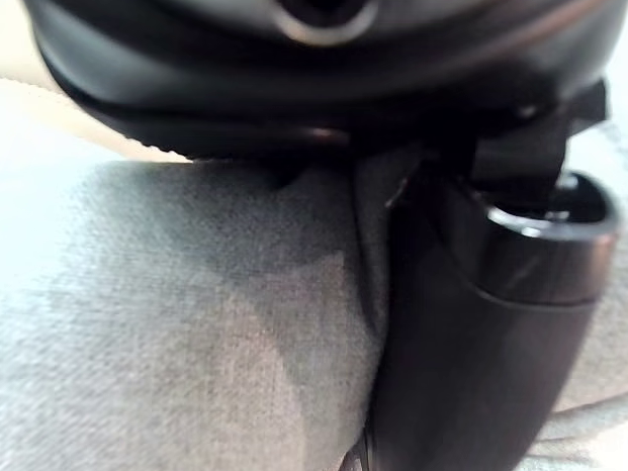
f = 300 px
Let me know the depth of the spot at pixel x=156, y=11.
4.0 cm

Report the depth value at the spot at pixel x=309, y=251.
6.5 cm

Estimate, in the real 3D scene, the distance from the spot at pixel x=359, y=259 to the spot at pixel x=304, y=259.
1.2 cm

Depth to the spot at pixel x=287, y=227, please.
6.5 cm

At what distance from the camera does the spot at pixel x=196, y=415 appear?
5.6 cm

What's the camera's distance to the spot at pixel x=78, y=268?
5.8 cm

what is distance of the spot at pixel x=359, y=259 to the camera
6.6 cm

